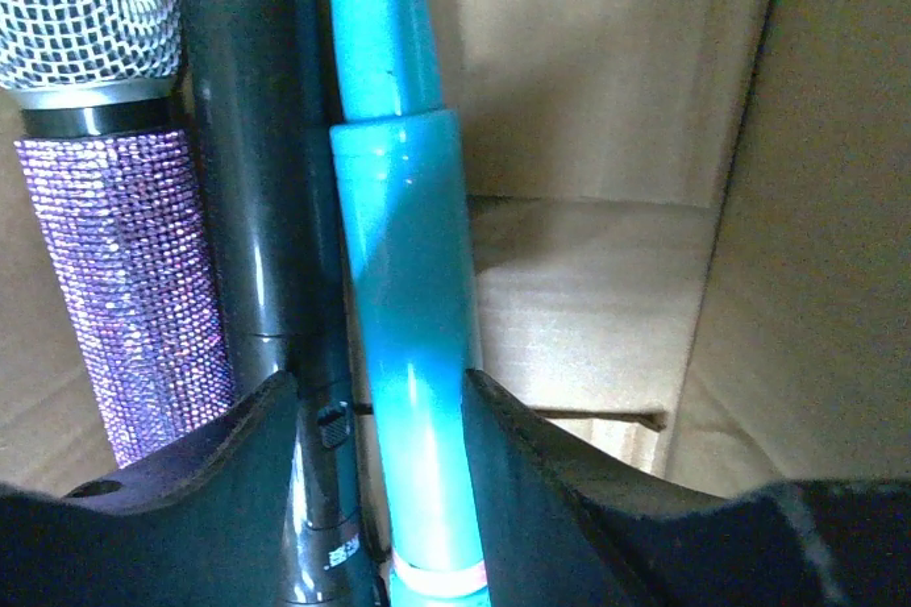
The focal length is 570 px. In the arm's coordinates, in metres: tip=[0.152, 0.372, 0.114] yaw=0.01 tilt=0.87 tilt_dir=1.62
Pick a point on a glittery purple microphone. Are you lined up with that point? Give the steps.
Glittery purple microphone: pixel (79, 55)
Where the gripper would land, going straight down: (379, 382)
Gap right in the image ≈ -0.067 m
Gap up in the image ≈ 0.077 m
Image right, in the arm's axes = (cos(yaw), sin(yaw)) = (cos(0.01), sin(0.01)) = (1.000, 0.010)
Image up, in the arm's axes = (-sin(yaw), cos(yaw)) = (-0.010, 1.000)
Move = gap right × image right + gap up × image up = -0.067 × (1.000, 0.010) + 0.077 × (-0.010, 1.000) = (-0.068, 0.076) m
Goal = tip + move = (0.152, 0.372) + (-0.068, 0.076) = (0.084, 0.448) m
Length of the move = √((-0.068)² + 0.076²) = 0.102 m
Lined up (within 0.02 m)? 0.102 ≥ 0.02, so no
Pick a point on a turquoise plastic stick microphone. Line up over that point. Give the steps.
Turquoise plastic stick microphone: pixel (398, 145)
Where the gripper would land, going straight down: (379, 382)
Gap right in the image ≈ 0.005 m
Gap up in the image ≈ 0.058 m
Image right, in the arm's axes = (cos(yaw), sin(yaw)) = (cos(0.01), sin(0.01)) = (1.000, 0.010)
Image up, in the arm's axes = (-sin(yaw), cos(yaw)) = (-0.010, 1.000)
Move = gap right × image right + gap up × image up = 0.005 × (1.000, 0.010) + 0.058 × (-0.010, 1.000) = (0.004, 0.058) m
Goal = tip + move = (0.152, 0.372) + (0.004, 0.058) = (0.156, 0.430) m
Length of the move = √(0.004² + 0.058²) = 0.058 m
Lined up before moving (within 0.02 m)? 0.058 ≥ 0.02, so no
